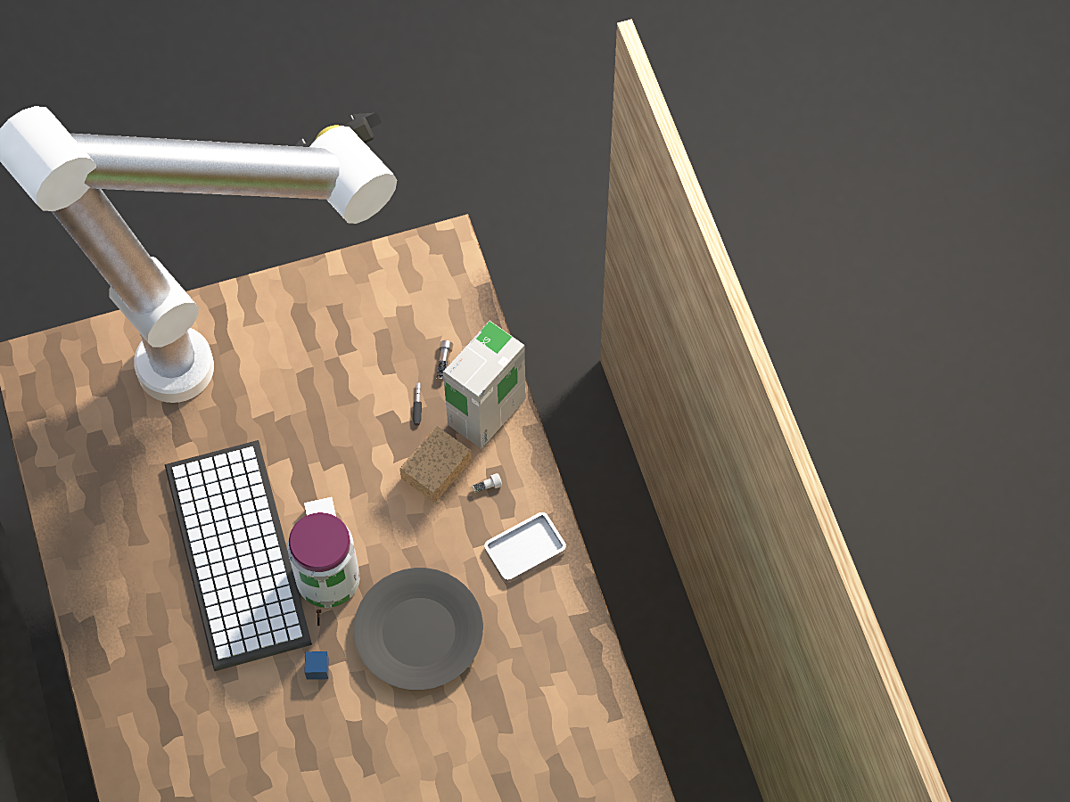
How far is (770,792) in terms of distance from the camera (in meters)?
3.377

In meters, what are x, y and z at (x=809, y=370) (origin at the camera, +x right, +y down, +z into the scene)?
(0.461, -0.052, 3.777)

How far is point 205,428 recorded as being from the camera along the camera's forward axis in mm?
3058

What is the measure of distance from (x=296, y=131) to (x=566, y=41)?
0.517 meters

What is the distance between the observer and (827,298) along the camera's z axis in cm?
383.7

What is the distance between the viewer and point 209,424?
3.060 metres

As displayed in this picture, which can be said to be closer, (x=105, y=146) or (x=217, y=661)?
(x=105, y=146)

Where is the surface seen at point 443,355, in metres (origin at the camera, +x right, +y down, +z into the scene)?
(-0.126, -0.062, 3.088)

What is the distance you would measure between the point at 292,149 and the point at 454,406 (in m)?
0.484

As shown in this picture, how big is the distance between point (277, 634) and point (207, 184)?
2.087 feet

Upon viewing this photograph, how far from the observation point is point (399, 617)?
115.50 inches

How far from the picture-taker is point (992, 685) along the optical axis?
139.14 inches

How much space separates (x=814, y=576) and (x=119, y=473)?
3.150 ft

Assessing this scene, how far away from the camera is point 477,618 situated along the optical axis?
291.8cm

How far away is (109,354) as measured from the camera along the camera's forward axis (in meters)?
3.108

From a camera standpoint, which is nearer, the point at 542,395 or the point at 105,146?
the point at 105,146

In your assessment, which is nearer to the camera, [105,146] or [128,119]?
[105,146]
